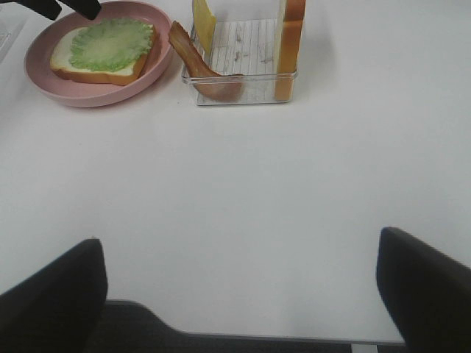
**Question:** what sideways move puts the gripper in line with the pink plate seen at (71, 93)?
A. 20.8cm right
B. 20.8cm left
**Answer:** B

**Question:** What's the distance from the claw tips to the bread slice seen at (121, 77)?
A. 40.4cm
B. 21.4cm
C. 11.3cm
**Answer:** A

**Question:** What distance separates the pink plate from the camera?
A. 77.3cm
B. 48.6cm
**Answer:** B

